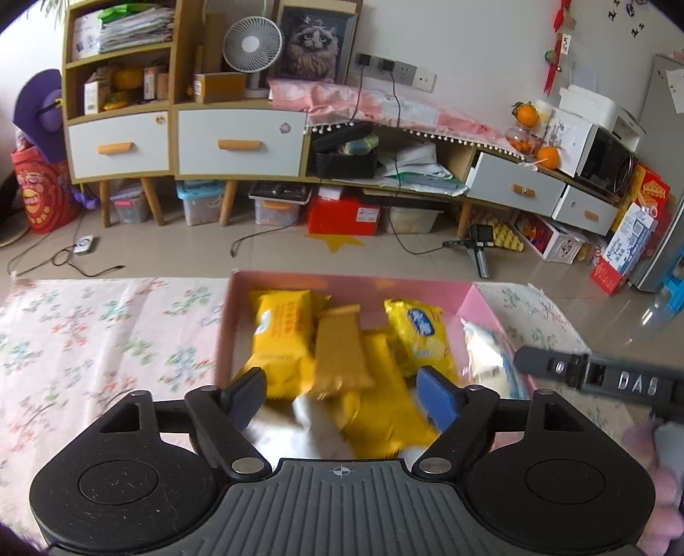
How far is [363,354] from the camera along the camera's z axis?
216 millimetres

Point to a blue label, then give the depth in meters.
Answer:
(421, 322), 0.292 meters

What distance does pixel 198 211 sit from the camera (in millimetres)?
944

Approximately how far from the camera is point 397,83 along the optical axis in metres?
0.98

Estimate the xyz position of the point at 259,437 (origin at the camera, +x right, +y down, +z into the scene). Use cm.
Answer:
(-4.9, 8.2, 16.9)

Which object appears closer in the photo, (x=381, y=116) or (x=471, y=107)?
(x=381, y=116)

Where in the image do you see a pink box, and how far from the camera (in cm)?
[342,280], 29.9 cm

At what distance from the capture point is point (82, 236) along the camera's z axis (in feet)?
2.67

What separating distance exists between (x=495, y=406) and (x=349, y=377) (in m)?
0.12

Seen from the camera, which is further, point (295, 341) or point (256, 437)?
point (295, 341)

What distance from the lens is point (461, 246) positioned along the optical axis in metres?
1.15

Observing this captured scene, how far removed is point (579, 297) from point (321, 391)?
141.7cm

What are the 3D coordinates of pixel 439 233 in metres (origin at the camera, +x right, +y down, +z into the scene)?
(0.372, -0.244, 1.193)

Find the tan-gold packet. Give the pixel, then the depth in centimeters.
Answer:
(342, 353), 21.8 centimeters

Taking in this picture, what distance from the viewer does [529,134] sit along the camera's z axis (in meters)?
1.07

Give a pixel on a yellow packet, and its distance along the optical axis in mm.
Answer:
(280, 334), 226 mm

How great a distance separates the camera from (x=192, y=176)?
32.44 inches

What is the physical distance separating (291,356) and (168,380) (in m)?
0.12

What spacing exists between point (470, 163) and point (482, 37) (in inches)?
22.99

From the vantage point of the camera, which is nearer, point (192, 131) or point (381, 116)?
point (192, 131)

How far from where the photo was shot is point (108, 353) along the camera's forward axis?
0.23 metres

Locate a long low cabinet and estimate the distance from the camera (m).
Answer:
[240,141], 0.778 m
